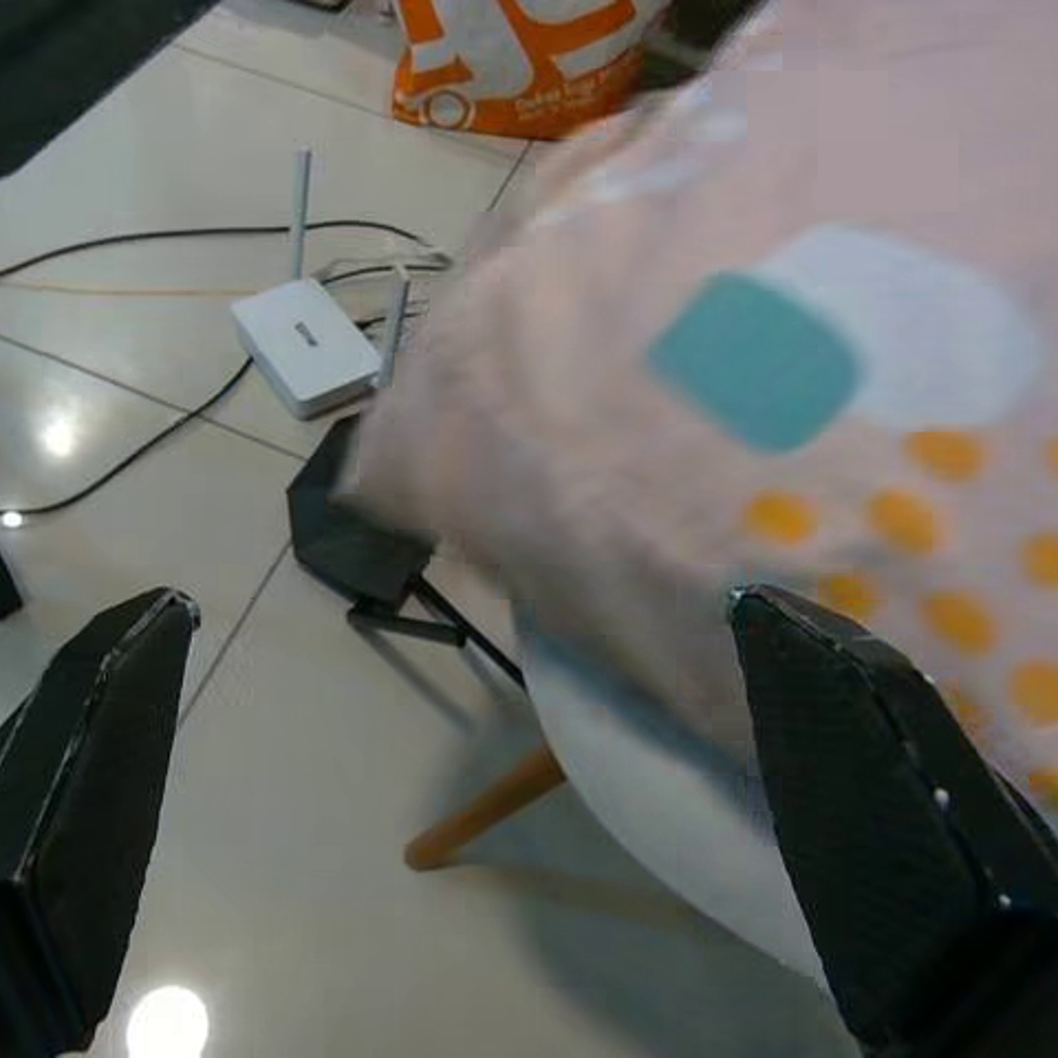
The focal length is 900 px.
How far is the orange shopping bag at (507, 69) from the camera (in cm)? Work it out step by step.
True size ≈ 29.4 cm
Edge pixels: (397, 69), (638, 69)
Size in pixels = 638 - 397 = 241 px
Depth = focal length · true size / size in pixels = 900 · 29.4 / 241 = 109.8 cm
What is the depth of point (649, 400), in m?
0.28
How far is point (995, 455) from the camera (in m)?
0.24
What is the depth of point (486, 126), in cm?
113.7
